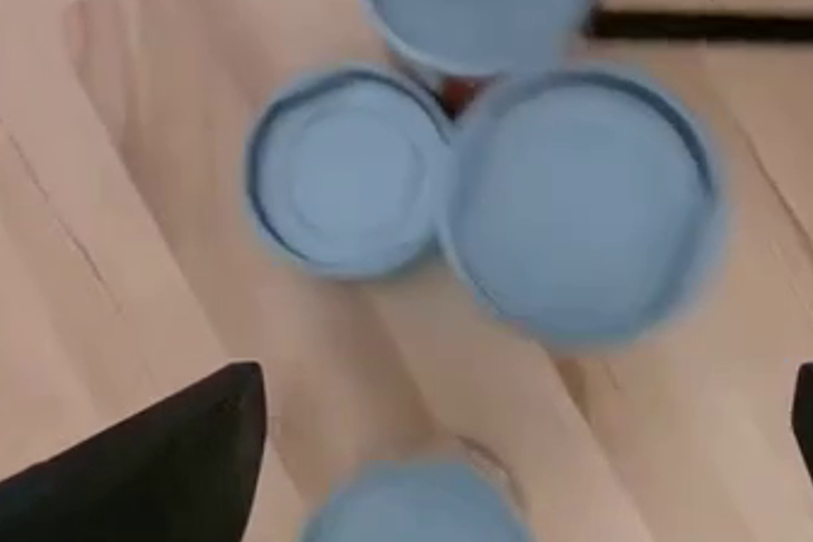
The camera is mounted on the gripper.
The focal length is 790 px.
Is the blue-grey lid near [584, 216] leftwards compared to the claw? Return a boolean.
false

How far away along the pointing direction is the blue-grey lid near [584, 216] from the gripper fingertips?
approximately 7.9 centimeters

